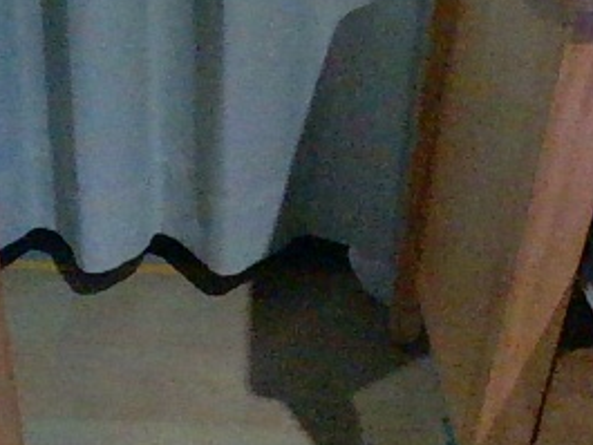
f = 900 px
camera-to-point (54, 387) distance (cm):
89.5
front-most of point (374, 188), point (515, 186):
point (515, 186)
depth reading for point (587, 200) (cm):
50.0
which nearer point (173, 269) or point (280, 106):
point (280, 106)
